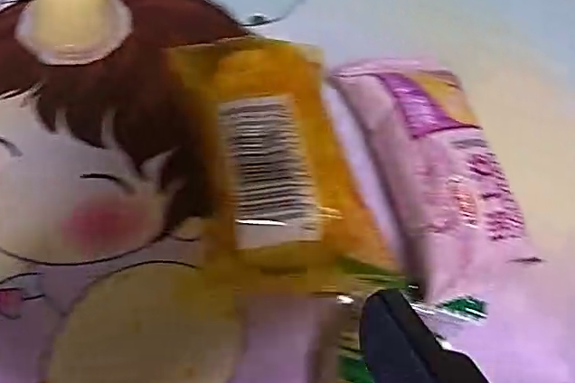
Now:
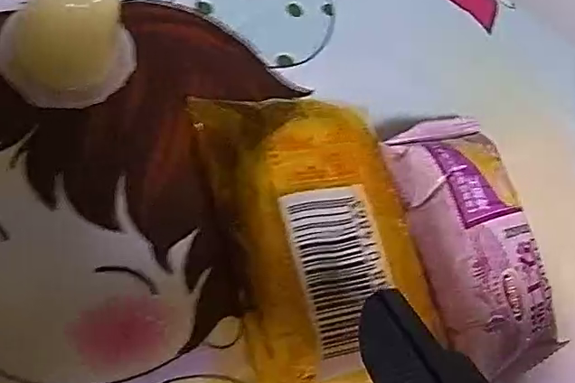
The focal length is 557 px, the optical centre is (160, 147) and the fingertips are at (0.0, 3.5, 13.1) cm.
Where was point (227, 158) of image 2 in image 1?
[192, 91]
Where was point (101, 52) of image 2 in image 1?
[99, 21]
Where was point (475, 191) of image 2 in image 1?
[421, 109]
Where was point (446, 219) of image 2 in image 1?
[395, 134]
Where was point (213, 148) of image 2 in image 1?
[183, 85]
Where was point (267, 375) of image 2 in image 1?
[227, 267]
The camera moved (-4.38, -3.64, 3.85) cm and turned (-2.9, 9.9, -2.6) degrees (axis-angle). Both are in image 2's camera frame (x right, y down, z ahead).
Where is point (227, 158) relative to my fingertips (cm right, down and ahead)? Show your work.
In image 1: (192, 91)
Lens distortion: small
Corrected for the turn = (192, 91) rotated by (2.9, -9.9, 2.6) degrees = (99, 61)
Disparity in x = 99 - 227 = -128 px
Pixels from centre = 99 - 160 = -61 px
Depth = (focal length · move right - pixels from centre · move ahead) / disparity = (557 · (-4.38) - (-61) · 3.85) / (-128) = (-2439.66 - (-234.85)) / (-128) = -2204.81 / (-128) = 17.2 cm
Right of the camera = (x - centre x) · depth / focal length = (227 - 160) · 17.2 / 557 = 2.1 cm
Down from the camera = (y - centre y) · depth / focal length = (158 - 147) · 17.2 / 557 = 0.3 cm
From the fingertips = (right, down, depth) - fingertips = (2.1, 0.3, 17.2) - (0.0, 3.5, 13.1) = (2.1, -3.2, 4.1) cm
Would the fingertips close on that exact spot? no
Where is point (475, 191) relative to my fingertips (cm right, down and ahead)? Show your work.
In image 1: (421, 109)
Lens distortion: too large to triangulate
Estimated depth ≈ 17.1 cm
Right of the camera ≈ 10.9 cm
Down from the camera ≈ 1.6 cm
From the fingertips = (right, down, depth) - fingertips = (10.9, 1.6, 17.1) - (0.0, 3.5, 13.1) = (10.9, -1.9, 4.0) cm
Would the fingertips close on that exact spot? no
